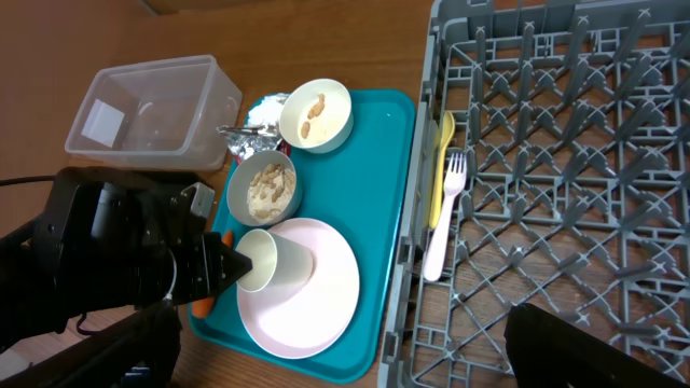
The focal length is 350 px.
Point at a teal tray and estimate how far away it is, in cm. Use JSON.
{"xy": [353, 177], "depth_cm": 51.9}
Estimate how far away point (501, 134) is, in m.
0.46
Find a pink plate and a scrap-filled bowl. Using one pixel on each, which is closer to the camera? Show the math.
Pink plate: pixel (295, 327), depth ≈ 47.4 cm
Scrap-filled bowl: pixel (317, 120), depth ≈ 56.7 cm
Depths: 47.4 < 56.7
Closer: pink plate
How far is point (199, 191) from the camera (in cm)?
40.9
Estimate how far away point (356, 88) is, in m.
0.57
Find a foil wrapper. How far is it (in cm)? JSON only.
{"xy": [245, 144], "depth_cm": 57.2}
